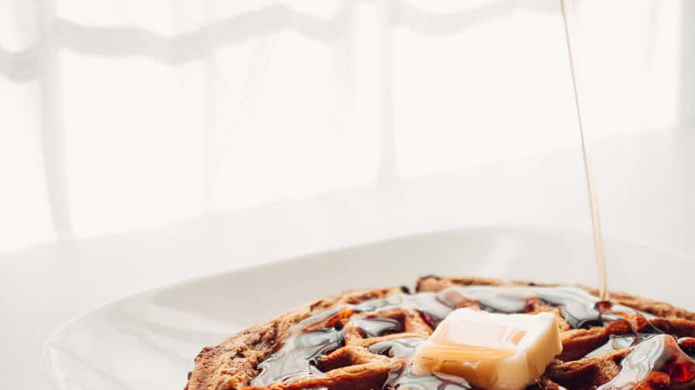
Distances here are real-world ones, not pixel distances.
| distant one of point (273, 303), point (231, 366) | point (273, 303) |
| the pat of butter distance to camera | 0.410m |
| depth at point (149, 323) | 0.471m |
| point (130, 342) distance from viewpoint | 0.459m |
